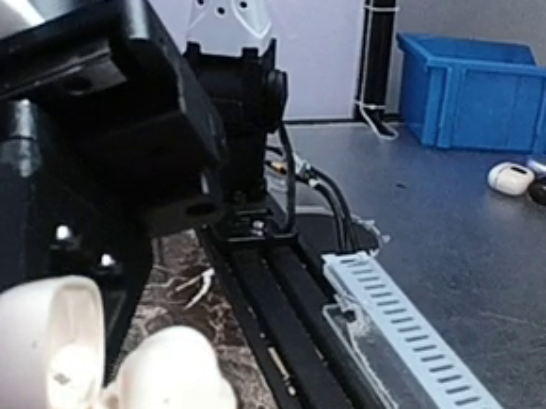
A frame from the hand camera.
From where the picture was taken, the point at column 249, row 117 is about 52.9 cm away.
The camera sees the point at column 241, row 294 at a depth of 46.1 cm.
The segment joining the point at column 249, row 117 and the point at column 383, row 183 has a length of 19.7 cm.
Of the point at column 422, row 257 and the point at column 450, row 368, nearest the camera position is the point at column 450, row 368.
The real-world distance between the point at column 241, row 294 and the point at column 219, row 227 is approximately 8.2 cm.
